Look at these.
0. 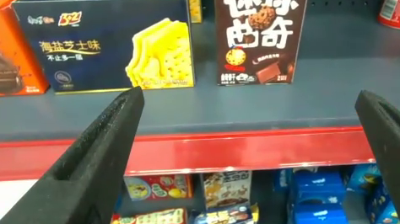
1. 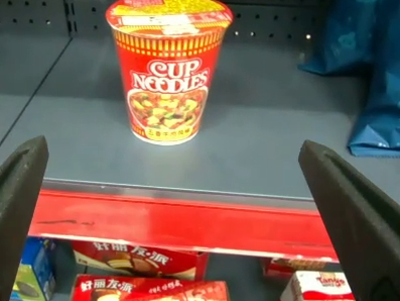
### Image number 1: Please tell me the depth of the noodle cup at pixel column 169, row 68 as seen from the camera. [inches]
roughly 9.5 inches

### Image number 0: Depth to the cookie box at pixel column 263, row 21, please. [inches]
roughly 10.8 inches

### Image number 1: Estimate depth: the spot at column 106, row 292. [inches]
roughly 19.2 inches

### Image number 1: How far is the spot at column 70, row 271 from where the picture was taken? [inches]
roughly 23.8 inches

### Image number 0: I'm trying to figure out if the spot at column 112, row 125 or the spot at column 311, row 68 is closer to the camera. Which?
the spot at column 112, row 125

